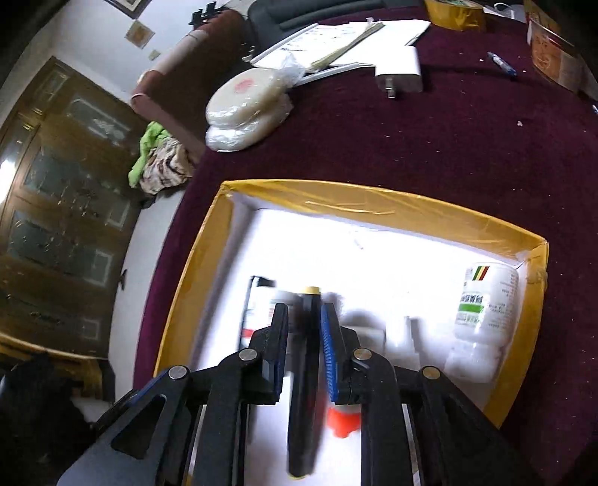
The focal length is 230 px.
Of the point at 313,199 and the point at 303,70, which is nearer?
the point at 313,199

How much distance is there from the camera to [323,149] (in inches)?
7.65

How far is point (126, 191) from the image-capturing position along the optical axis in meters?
2.15

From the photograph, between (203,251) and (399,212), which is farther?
(203,251)

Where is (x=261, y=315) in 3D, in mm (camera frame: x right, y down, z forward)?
(-23, 37, 132)

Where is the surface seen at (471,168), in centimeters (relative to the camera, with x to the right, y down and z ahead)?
(12.5, -6.2, 12.6)

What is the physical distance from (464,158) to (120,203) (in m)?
3.09

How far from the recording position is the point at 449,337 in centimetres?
10.5

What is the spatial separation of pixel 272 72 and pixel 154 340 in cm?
36.4

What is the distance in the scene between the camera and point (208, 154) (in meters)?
0.29

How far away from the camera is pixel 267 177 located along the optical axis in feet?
0.71

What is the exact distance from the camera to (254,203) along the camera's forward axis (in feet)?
0.64

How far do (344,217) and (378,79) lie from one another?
15.4 centimetres

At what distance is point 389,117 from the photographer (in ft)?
0.56

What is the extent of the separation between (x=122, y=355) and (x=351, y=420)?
9.014 ft

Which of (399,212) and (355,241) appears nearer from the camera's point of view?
(399,212)

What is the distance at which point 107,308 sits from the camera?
6.769 feet
